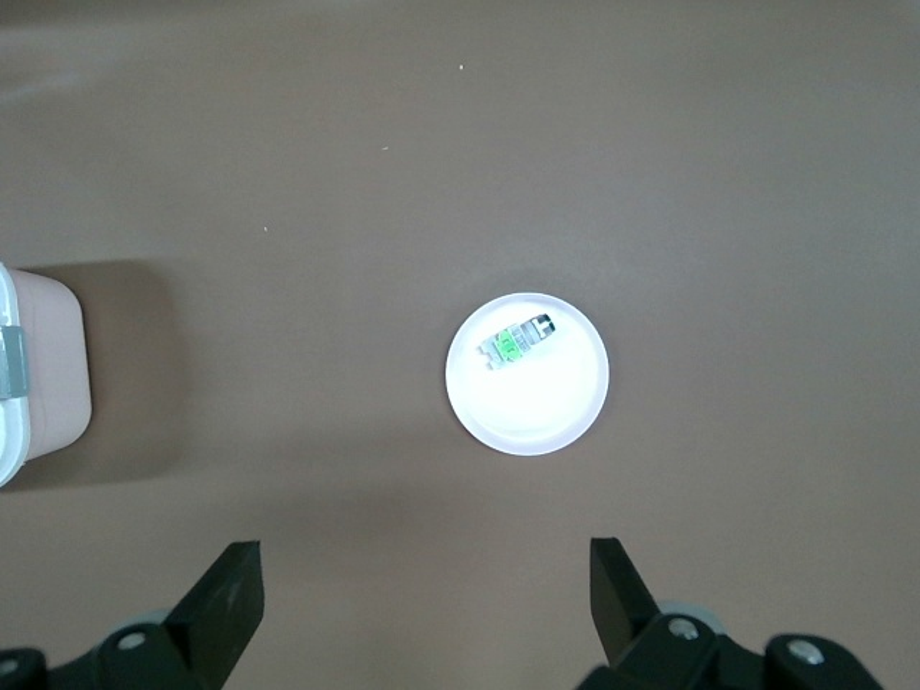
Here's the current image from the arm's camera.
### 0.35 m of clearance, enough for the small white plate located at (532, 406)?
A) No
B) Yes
B) Yes

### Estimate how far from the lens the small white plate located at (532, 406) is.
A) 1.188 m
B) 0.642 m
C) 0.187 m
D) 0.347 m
B) 0.642 m

